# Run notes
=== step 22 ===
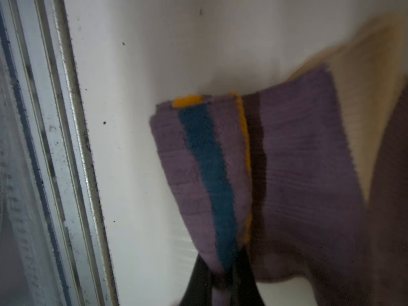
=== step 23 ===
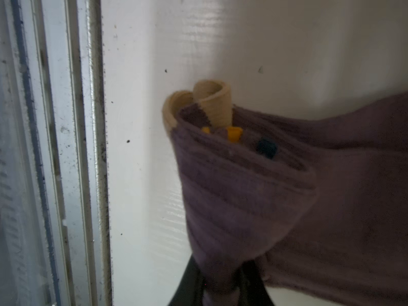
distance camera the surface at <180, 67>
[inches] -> Its depth is about 3.8 in.
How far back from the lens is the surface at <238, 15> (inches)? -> Roughly 3.2 in from the viewpoint.
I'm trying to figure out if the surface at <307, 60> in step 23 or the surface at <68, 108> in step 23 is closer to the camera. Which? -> The nearer one is the surface at <307, 60> in step 23.
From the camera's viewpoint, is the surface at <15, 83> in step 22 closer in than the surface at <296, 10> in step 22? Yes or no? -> No
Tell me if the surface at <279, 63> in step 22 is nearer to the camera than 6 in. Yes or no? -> Yes
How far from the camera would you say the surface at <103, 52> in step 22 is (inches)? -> About 4.6 in from the camera.
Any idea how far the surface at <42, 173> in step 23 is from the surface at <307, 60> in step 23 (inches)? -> It comes to 8.2 in.
